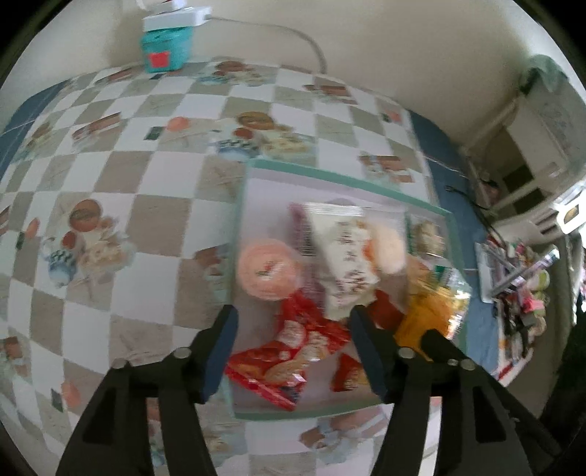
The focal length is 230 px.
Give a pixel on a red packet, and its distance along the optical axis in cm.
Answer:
(293,348), 13.9 cm

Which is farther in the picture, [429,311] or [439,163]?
[439,163]

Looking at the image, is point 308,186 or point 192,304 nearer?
point 192,304

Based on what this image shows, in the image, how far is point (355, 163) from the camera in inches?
11.04

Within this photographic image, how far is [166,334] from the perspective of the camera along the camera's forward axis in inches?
6.40

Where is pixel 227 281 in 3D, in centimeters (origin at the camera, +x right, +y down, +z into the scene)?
(-5.7, 2.6, 19.2)

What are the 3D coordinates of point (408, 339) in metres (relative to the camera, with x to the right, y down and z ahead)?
(0.096, 0.073, 0.158)

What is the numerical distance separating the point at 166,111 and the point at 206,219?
18.8 centimetres

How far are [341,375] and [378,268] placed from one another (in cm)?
10.4

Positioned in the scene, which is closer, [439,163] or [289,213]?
[289,213]

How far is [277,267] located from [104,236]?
17.9cm

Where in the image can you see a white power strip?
[171,20]

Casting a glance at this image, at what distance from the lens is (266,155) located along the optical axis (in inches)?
9.63

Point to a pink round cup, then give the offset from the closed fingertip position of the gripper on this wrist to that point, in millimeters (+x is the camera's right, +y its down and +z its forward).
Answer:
(270, 268), offset (-16, -22, 34)

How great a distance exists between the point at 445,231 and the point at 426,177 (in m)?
0.110

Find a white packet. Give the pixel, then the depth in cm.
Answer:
[344,256], 16.4 cm

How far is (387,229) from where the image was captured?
7.99 inches

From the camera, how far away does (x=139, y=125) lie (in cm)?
21.2

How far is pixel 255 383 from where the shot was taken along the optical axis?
146mm

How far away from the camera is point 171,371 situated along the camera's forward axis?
0.061 metres

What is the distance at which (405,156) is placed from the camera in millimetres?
325
